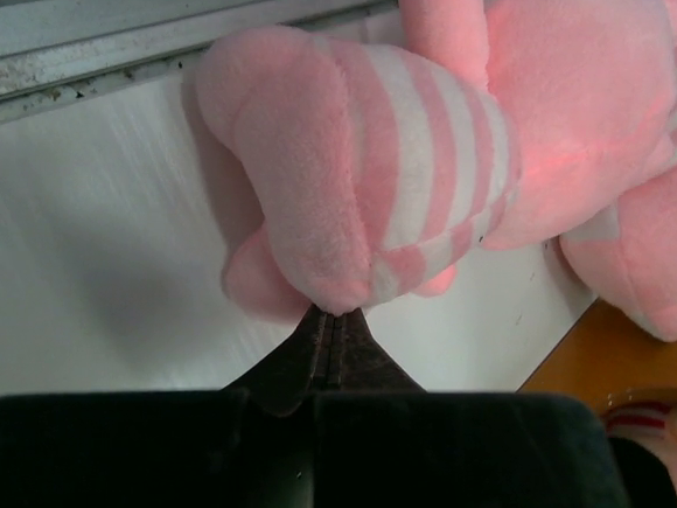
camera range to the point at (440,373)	23.4 centimetres
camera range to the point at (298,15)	17.8 centimetres
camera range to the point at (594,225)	25.4 centimetres
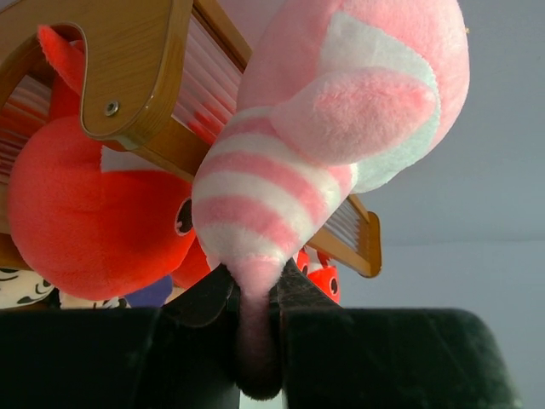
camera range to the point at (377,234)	54.1 centimetres
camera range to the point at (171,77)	11.8 centimetres
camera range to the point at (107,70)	12.7 centimetres
